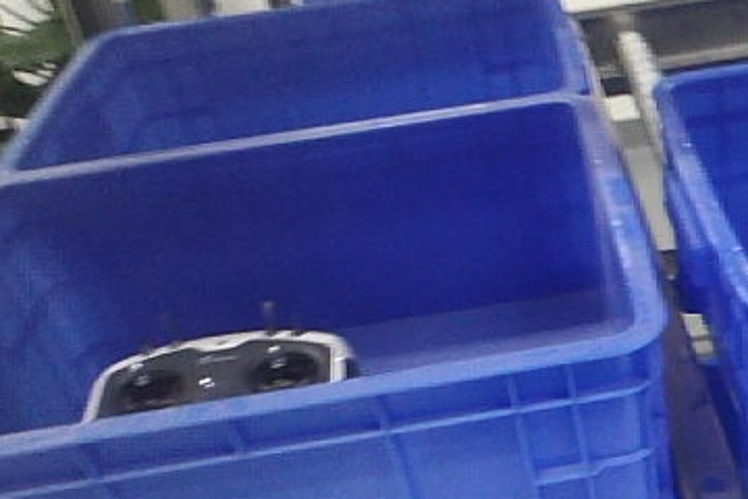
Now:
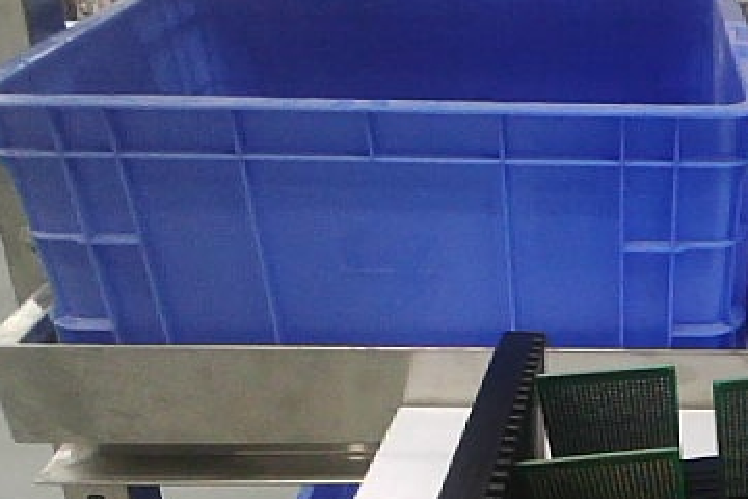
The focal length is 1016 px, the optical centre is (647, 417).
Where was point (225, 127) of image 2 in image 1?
[74, 457]
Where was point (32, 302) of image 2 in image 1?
out of view
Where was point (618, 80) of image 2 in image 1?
[498, 206]
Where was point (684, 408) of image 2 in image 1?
out of view
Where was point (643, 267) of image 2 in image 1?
[558, 489]
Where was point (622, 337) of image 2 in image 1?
out of view
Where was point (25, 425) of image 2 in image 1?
out of view
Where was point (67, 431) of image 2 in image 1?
out of view
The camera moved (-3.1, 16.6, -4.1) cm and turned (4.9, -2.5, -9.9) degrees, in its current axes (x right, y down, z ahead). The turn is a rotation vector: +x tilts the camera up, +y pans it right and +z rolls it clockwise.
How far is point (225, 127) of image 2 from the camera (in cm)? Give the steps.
Same point in image 1: (74, 457)
Lens distortion: small
Corrected for the turn = (74, 457) rotated by (-4.9, 2.5, 9.9) degrees = (124, 448)
Disparity in y = 448 - 127 = 321 px
Pixels from centre = 448 - 417 = 31 px
Depth = (focal length · move down - pixels from centre · move ahead) / disparity = (1016 · 16.6 - 31 · (-4.1)) / 321 = (16865.6 - (-127.1)) / 321 = 16992.7 / 321 = 52.9 cm
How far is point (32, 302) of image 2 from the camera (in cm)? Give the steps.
Same point in image 1: out of view, so can't triangulate
Depth by eye ≈ 64.3 cm
